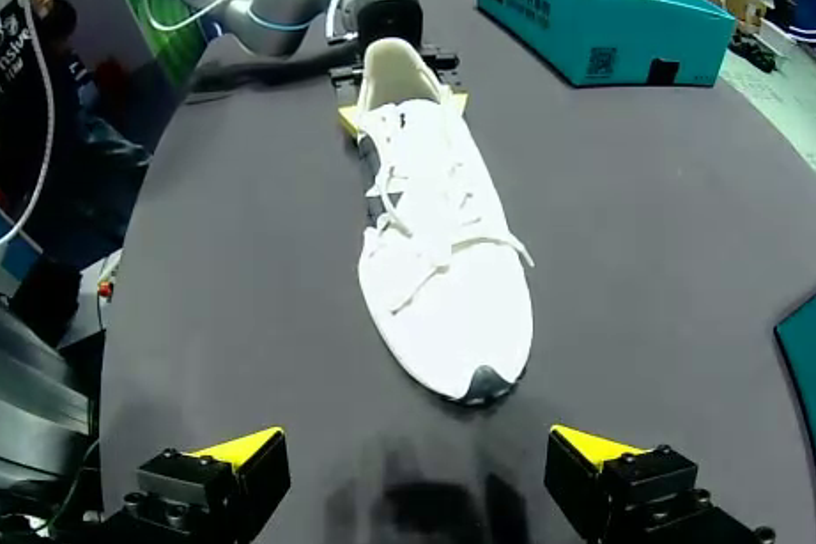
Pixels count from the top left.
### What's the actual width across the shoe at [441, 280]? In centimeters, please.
About 9.8 centimeters, judging by the image.

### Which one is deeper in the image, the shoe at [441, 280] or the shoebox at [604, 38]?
That would be the shoebox.

